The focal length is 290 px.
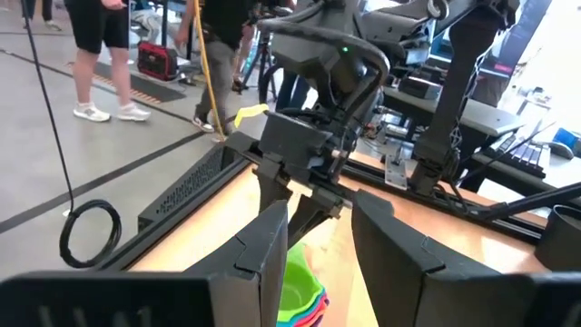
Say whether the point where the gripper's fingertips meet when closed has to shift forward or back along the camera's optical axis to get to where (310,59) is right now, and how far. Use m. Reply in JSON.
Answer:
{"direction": "forward", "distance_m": 0.113}

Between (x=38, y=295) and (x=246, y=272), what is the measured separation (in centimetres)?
3.2

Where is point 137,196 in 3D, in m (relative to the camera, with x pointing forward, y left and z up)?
(1.718, 0.913, -0.178)

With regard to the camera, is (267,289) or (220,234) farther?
(220,234)

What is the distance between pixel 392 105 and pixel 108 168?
5.821 ft

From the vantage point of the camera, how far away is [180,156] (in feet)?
7.324

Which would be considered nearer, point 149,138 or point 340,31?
point 340,31

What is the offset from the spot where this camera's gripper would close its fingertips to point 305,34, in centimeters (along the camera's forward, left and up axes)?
(11.6, 0.0, 12.1)

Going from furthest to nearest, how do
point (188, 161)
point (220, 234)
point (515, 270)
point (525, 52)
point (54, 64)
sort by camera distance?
1. point (54, 64)
2. point (188, 161)
3. point (525, 52)
4. point (515, 270)
5. point (220, 234)

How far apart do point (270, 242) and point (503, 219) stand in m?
0.740

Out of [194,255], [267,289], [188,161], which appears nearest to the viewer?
[267,289]

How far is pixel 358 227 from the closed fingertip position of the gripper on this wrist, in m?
0.018

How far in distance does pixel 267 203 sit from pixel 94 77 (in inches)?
148.98

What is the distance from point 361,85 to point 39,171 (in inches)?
83.14

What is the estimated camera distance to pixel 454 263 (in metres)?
0.060

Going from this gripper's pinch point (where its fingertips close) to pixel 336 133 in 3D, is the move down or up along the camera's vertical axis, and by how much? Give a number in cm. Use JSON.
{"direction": "up", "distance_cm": 4.8}

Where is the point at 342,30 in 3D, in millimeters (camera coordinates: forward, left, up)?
(222, -38, 103)

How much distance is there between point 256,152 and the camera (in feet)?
0.999

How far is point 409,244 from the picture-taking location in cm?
7.0

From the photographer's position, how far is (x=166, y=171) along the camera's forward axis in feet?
6.618

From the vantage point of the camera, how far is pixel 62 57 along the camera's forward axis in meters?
3.576

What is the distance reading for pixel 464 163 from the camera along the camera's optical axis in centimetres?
91.2

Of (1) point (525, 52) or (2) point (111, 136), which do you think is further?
(2) point (111, 136)

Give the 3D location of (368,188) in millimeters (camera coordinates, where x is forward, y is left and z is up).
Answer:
(654, -167, -49)

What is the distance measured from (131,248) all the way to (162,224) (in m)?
0.053

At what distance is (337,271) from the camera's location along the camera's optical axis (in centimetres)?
41.3

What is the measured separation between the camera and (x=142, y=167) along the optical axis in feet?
6.502
